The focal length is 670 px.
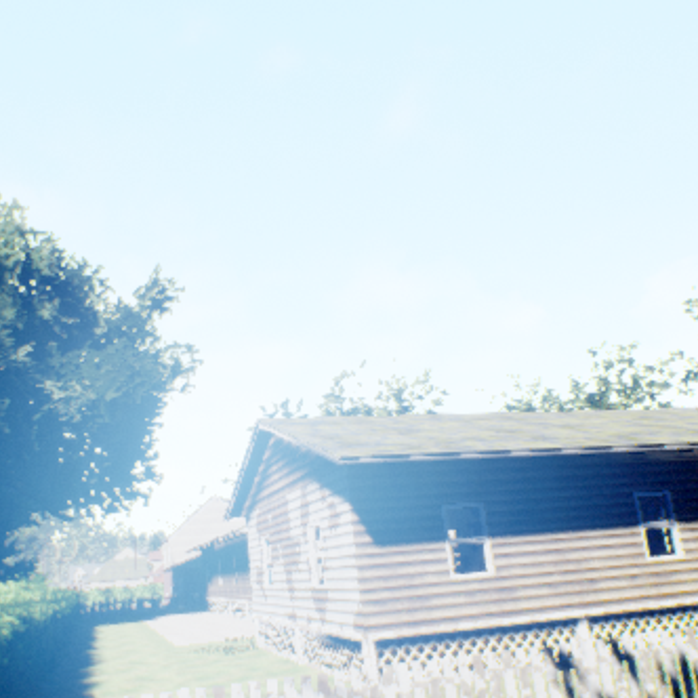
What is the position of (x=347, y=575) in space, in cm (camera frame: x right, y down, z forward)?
(-6, 489, 1398)

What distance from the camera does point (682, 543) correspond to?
54.3 feet

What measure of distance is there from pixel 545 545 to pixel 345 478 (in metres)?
4.83

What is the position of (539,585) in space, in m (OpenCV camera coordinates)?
(4.09, 5.28, 14.87)

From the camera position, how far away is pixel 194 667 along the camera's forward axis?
1772 cm

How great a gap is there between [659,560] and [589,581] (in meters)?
1.97

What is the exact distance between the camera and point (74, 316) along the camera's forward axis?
144 ft

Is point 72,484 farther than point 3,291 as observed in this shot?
No

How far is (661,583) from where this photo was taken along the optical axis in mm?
15971

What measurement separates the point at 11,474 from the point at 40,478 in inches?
80.9

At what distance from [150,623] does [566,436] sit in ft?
103

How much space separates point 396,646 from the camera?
13380 millimetres

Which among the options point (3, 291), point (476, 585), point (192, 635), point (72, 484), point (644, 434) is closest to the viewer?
point (476, 585)

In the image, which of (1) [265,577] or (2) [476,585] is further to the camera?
(1) [265,577]

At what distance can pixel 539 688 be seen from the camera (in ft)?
26.2

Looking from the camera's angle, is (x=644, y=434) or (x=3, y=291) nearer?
(x=644, y=434)

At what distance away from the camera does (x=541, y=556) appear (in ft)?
49.6

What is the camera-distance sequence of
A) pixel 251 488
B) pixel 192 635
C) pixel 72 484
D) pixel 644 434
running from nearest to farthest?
pixel 644 434 < pixel 251 488 < pixel 192 635 < pixel 72 484

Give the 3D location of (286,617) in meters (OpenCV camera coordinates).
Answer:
(-1.79, 7.67, 18.24)

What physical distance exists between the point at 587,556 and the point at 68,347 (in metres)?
38.4

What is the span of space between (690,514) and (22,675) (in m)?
15.3

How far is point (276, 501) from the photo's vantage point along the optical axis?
19343 mm

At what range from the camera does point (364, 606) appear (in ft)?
43.7
